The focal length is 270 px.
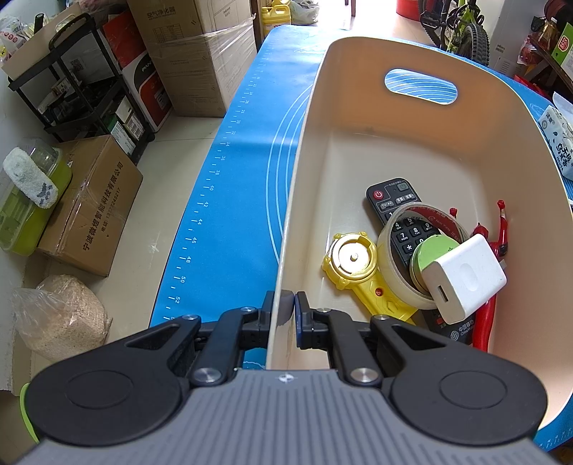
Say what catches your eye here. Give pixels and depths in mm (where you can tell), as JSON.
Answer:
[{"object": "cream plastic bin", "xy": [304, 150]}, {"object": "white charger", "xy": [463, 277], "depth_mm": 145}, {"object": "black remote", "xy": [392, 200], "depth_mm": 231}, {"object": "yellow toy", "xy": [353, 260], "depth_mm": 211}, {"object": "tape roll", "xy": [388, 250], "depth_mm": 193}]

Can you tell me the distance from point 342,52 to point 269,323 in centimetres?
23.1

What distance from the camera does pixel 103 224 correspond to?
26.53 inches

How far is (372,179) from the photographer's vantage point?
0.260m

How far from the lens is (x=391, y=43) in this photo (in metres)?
0.187

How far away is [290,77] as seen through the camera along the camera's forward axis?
337 mm

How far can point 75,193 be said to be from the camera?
574 mm

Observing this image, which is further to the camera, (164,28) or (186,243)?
(164,28)

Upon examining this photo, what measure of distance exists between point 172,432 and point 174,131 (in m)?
1.086

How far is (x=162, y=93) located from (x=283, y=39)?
71.5cm

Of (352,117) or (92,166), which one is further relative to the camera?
(92,166)

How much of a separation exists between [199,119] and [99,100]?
0.416 metres

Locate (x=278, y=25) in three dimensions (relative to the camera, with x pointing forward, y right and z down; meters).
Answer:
(1.025, -0.036, -1.047)

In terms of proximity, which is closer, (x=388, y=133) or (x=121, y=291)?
(x=388, y=133)

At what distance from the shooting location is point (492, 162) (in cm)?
21.8

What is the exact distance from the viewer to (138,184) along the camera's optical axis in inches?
32.64

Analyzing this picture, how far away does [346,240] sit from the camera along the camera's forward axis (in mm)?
215

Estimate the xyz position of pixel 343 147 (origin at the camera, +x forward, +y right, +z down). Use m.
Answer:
(0.276, 0.063, -0.096)
